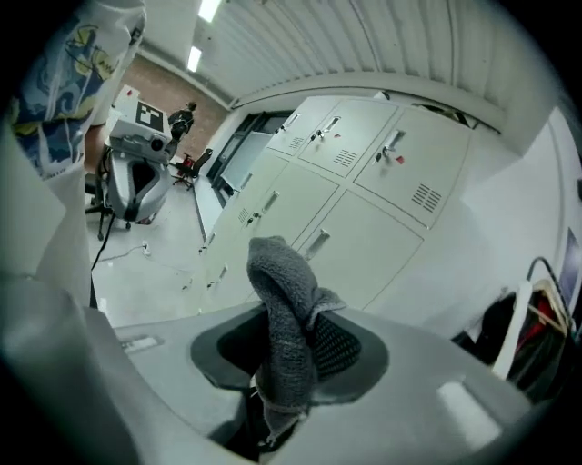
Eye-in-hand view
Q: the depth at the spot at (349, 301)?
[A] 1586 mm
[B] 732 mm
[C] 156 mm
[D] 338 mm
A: [D]
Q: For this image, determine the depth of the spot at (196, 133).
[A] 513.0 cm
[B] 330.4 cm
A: [B]
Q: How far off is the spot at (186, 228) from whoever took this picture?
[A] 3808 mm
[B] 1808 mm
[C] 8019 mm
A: [B]
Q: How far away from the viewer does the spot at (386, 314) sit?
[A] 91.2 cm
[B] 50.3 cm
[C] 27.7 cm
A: [C]
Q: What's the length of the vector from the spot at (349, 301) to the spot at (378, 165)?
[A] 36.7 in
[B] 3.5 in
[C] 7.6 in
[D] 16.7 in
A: [D]
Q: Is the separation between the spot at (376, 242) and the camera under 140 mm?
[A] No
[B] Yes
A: [A]
